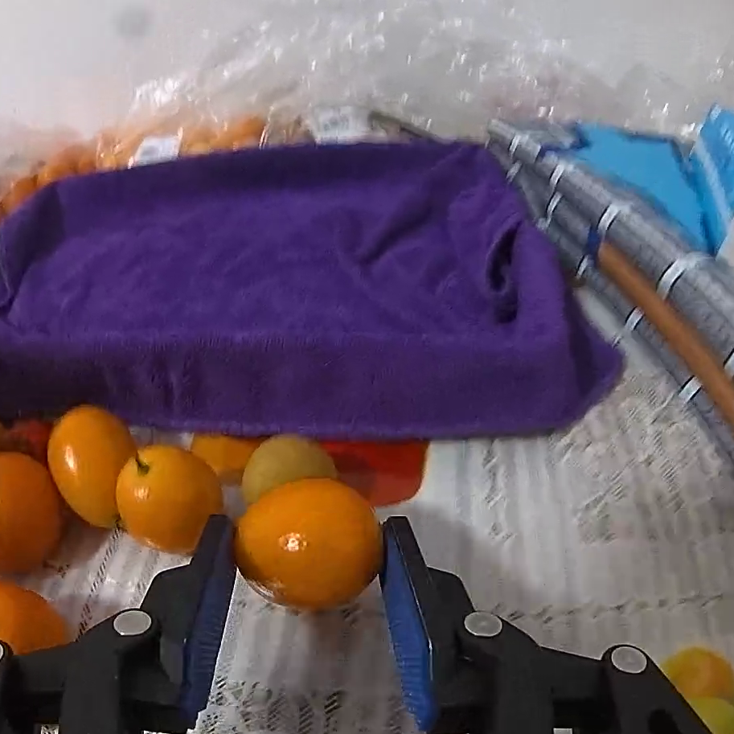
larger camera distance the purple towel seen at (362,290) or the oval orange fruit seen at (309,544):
purple towel
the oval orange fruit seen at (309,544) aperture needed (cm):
3.3
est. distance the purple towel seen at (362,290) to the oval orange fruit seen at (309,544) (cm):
14.4
